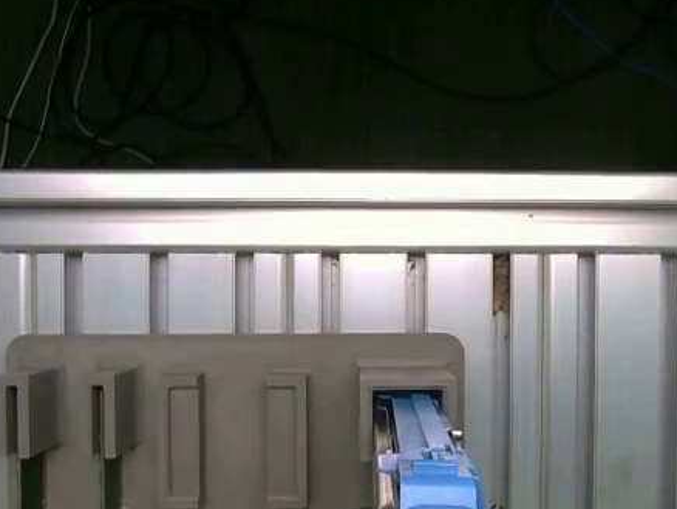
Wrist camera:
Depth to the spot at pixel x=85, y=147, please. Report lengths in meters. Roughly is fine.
1.17 meters.
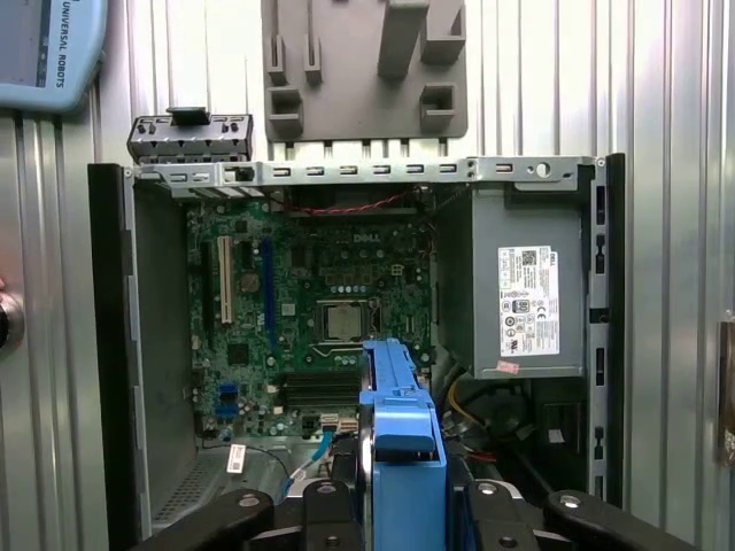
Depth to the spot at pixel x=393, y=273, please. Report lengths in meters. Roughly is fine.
0.45 meters.
